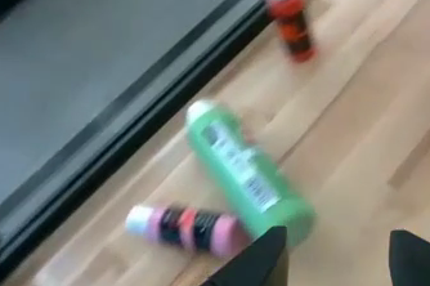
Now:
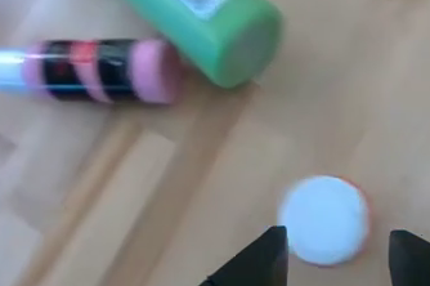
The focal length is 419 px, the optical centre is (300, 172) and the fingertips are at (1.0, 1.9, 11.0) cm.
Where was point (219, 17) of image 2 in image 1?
[272, 210]
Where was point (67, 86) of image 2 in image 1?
[171, 236]
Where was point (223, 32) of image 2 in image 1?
[273, 219]
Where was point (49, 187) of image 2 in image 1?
out of view
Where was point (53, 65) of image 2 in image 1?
[167, 220]
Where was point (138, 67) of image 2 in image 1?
[216, 233]
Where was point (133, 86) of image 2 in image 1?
[210, 244]
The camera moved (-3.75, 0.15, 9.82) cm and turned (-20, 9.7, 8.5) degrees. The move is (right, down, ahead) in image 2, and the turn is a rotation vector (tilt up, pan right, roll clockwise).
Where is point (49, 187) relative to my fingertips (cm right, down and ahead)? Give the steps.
Same point in image 1: out of view, so can't triangulate
Depth by eye ≈ 23.7 cm
Right of the camera ≈ -14.4 cm
Down from the camera ≈ 0.9 cm
From the fingertips = (right, down, depth) - fingertips = (-14.4, 0.9, 23.7) - (1.0, 1.9, 11.0) = (-15.4, -1.0, 12.7) cm
Would closing now pinch that exact spot? no
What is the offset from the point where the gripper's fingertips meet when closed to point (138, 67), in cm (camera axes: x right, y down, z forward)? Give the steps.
Same point in image 1: (216, 233)
Lens distortion: small
Corrected for the turn = (216, 233) rotated by (20, -9.7, -8.5) degrees = (137, 103)
Parallax in y = 103 - 67 = 36 px
Pixels from centre = 103 - 172 = -69 px
Depth = (focal length · move down - pixels from centre · move ahead) / parallax = (419 · 0.15 - (-69) · 9.82) / 36 = (62.85 - (-677.58)) / 36 = 740.43 / 36 = 20.6 cm
Right of the camera = (x - centre x) · depth / focal length = (138 - 300) · 20.6 / 419 = -8.0 cm
Down from the camera = (y - centre y) · depth / focal length = (67 - 172) · 20.6 / 419 = -5.2 cm
From the fingertips = (right, down, depth) - fingertips = (-8.0, -5.2, 20.6) - (1.0, 1.9, 11.0) = (-9.0, -7.1, 9.6) cm
Would closing now pinch that exact spot? no
